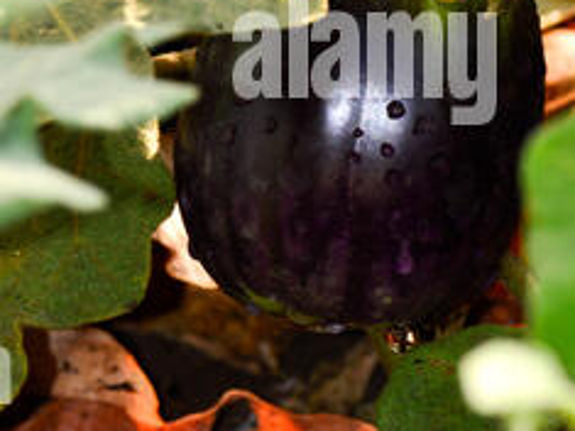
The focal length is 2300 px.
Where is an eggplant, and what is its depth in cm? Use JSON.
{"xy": [358, 175], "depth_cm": 56.4}
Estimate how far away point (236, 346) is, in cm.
72.3
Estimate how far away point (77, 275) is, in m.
0.627
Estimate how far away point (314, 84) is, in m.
0.566
